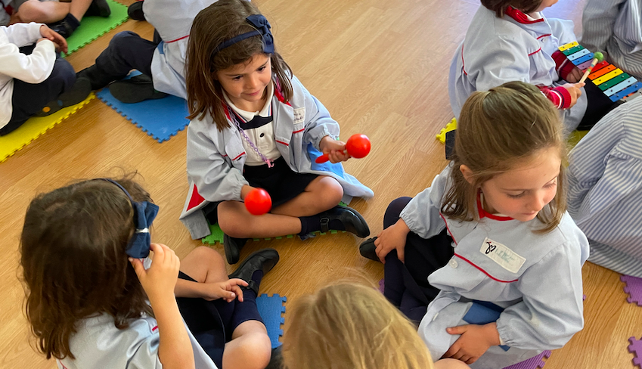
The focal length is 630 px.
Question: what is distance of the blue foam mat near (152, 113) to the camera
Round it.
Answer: 184 cm

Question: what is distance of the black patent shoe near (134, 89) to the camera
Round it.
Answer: 185 cm

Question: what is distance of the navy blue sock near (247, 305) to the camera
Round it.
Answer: 132 cm

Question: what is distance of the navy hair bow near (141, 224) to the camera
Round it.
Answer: 101 cm

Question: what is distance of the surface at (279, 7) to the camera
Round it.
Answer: 219 cm

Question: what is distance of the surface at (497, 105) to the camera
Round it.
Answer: 104 cm

